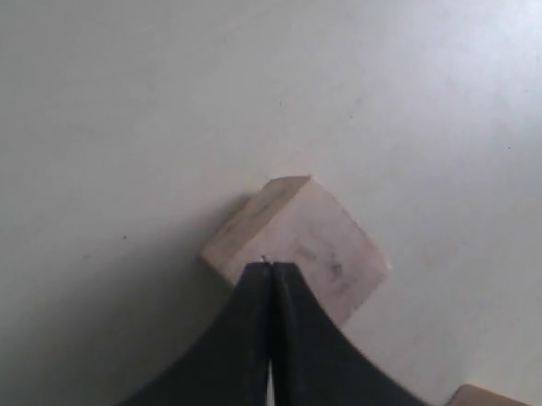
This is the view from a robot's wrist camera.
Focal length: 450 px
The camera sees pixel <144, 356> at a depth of 6.0 in.
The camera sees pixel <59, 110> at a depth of 5.8 in.
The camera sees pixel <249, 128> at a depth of 6.9 in.
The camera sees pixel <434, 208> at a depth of 8.3 in.
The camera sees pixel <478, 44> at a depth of 9.2 in.
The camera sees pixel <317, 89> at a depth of 7.5 in.
